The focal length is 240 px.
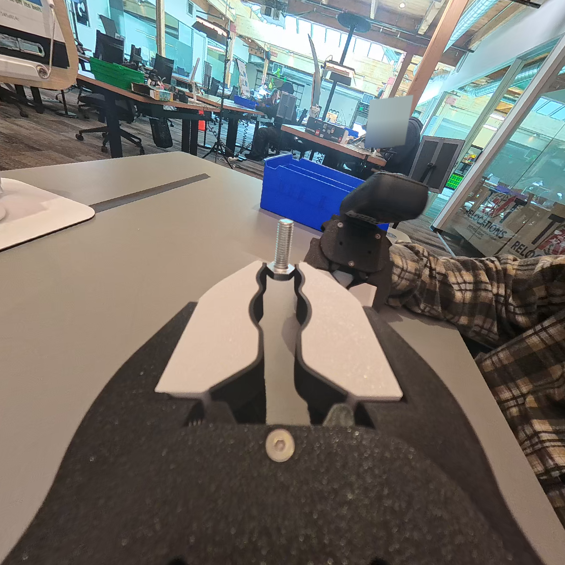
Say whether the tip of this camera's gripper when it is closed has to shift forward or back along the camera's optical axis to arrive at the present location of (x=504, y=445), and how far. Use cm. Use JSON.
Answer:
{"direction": "forward", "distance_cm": 8.8}

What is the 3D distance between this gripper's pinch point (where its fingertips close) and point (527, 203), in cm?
367.1

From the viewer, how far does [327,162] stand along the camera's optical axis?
1.756 meters

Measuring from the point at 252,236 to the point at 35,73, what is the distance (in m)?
0.307

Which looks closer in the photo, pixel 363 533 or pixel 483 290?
pixel 363 533

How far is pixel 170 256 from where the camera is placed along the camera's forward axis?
32.0cm

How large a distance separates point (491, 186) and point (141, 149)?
14.883ft

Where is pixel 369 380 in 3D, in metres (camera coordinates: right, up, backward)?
(0.025, -0.028, -0.067)

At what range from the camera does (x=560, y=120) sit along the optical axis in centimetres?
251.6

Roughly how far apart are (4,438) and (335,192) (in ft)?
1.679

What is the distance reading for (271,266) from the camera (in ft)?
0.405

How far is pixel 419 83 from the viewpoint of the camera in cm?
307.4

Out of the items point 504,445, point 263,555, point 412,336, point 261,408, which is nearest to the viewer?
point 263,555

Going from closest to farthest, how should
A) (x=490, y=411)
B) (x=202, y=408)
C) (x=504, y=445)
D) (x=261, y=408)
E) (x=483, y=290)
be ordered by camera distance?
(x=202, y=408) < (x=261, y=408) < (x=504, y=445) < (x=490, y=411) < (x=483, y=290)

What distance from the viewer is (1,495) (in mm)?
123

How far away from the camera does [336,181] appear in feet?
2.111

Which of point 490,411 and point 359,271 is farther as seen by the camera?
point 490,411

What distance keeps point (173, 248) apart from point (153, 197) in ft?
0.594

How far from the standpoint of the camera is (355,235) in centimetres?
24.3

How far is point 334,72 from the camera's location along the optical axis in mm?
2258

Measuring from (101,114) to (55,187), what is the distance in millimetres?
3290

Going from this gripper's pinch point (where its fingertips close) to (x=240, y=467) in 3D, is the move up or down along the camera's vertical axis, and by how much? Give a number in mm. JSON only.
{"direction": "down", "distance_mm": 46}

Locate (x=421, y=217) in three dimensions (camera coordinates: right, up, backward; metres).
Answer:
(2.624, 1.227, -4.483)

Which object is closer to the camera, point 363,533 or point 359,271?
point 363,533

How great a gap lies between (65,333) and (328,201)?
0.456 m

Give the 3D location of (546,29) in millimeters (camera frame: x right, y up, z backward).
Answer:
(3307, 3167, -2965)

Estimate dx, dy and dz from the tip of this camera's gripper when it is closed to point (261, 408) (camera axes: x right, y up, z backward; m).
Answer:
(-0.016, -0.114, -0.052)
